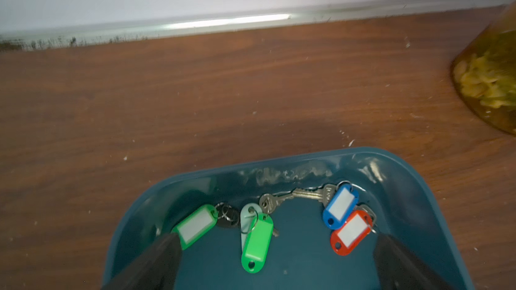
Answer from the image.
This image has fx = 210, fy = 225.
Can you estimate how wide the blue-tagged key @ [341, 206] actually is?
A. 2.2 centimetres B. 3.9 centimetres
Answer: A.
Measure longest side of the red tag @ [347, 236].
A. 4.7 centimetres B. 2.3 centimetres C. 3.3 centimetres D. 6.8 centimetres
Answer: A.
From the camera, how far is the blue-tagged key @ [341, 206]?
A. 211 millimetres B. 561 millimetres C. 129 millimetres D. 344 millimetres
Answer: A.
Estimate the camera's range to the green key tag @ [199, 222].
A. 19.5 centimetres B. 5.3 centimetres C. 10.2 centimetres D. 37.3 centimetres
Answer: A.
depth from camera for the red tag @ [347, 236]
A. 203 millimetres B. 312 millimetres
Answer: A.
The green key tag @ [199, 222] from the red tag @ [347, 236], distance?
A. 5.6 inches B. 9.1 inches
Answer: A.
